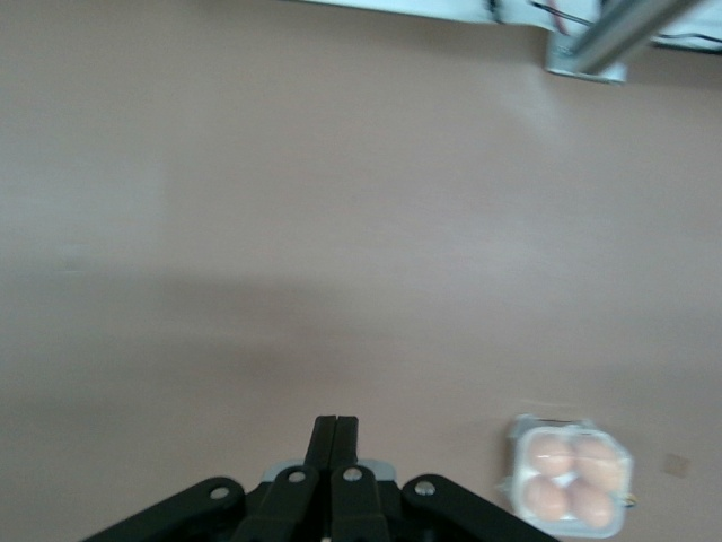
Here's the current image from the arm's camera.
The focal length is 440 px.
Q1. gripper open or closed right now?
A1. closed, fingertips together

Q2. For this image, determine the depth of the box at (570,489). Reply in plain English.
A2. It's about 44.8 centimetres away.

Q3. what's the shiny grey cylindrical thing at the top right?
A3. a metal post or tube

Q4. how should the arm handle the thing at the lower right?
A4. gently, low grip force, keep it level

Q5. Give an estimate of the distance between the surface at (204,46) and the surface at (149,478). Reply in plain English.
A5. 45.4 centimetres or so.

